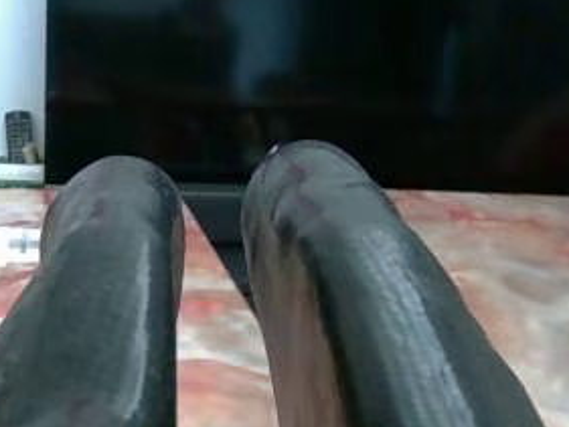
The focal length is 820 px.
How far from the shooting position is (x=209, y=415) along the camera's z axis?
17.38 inches

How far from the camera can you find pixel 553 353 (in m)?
0.556

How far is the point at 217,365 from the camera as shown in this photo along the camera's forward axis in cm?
50.7

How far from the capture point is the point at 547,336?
582 millimetres

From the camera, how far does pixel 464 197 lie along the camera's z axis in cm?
98.2

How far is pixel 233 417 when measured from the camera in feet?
1.453

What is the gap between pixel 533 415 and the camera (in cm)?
7.9

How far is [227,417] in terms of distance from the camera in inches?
17.40

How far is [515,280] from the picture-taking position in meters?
0.696
